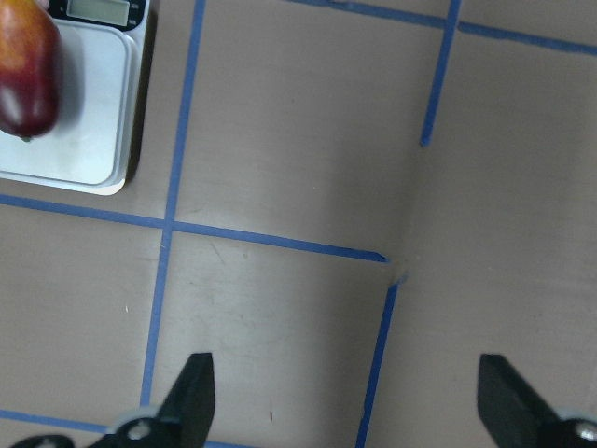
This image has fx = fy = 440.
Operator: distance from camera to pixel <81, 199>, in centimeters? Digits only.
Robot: 43.6
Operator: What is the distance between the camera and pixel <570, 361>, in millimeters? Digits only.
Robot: 478
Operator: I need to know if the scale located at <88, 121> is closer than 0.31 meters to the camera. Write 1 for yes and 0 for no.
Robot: 0
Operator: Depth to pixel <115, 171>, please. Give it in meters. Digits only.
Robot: 0.399
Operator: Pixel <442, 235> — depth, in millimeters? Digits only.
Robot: 451
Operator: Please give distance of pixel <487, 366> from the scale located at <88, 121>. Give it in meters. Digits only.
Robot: 0.387
